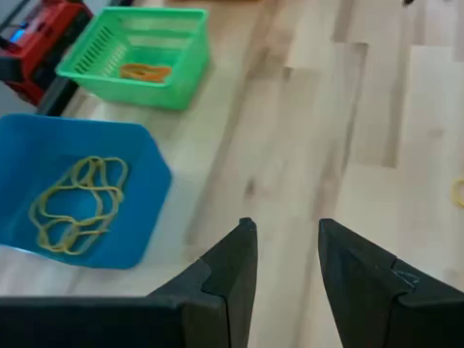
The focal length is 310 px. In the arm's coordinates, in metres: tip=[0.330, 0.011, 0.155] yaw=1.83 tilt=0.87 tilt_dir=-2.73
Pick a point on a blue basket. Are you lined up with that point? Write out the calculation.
Blue basket: at (35, 145)
Spot straight below the gripper: (309, 298)
Offset right in the image ≈ -0.289 m
Offset up in the image ≈ 0.163 m
Image right, in the arm's axes = (cos(yaw), sin(yaw)) = (cos(1.83), sin(1.83)) = (-0.256, 0.967)
Image up, in the arm's axes = (-sin(yaw), cos(yaw)) = (-0.967, -0.256)
Move = offset right × image right + offset up × image up = -0.289 × (-0.256, 0.967) + 0.163 × (-0.967, -0.256) = (-0.084, -0.321) m
Target = tip + move = (0.330, 0.011) + (-0.084, -0.321) = (0.246, -0.310) m
Distance to move = √((-0.084)² + (-0.321)²) = 0.332 m
Lined up (within 0.02 m)? 0.332 ≥ 0.02, so no
